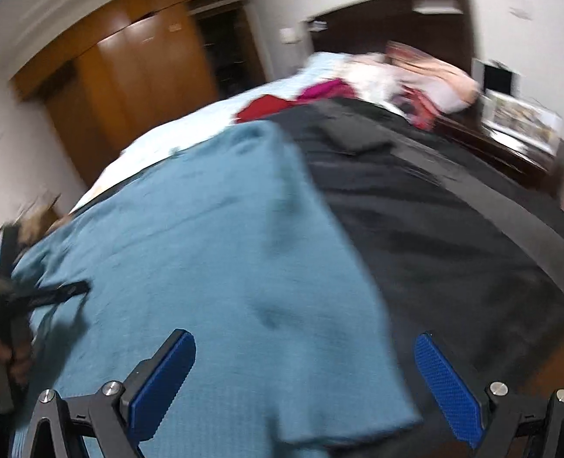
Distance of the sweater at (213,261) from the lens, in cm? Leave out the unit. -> 25
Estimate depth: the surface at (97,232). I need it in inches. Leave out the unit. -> 16
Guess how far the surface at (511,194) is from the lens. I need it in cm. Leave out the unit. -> 20
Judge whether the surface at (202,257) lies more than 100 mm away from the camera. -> Yes.
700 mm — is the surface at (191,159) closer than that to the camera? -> Yes.
